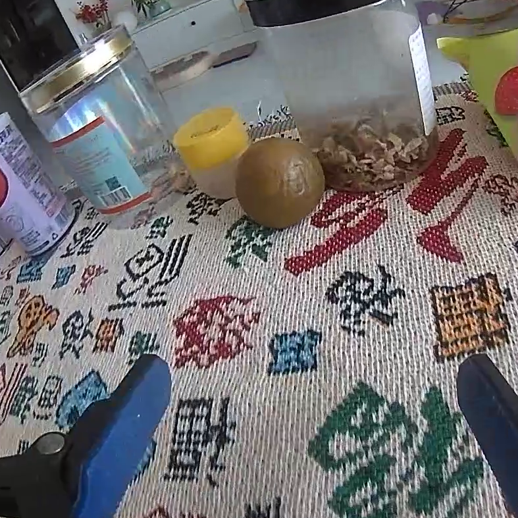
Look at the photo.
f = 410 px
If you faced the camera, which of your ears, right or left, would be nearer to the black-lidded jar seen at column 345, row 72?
left

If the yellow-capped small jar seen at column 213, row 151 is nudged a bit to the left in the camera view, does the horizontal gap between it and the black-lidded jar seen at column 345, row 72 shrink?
no

